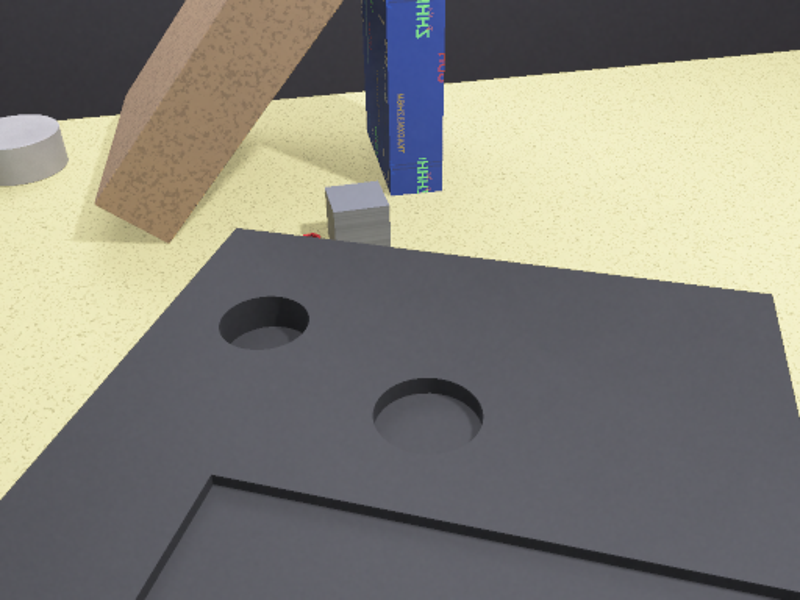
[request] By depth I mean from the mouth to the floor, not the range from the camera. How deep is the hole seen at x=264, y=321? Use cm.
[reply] 1.4
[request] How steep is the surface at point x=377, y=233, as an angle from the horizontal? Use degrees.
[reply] 90
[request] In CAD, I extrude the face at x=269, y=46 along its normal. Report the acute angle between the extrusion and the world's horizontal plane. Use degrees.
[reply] 0
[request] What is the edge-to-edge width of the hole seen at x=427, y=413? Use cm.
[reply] 3.4
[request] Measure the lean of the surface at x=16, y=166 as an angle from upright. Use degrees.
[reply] 0
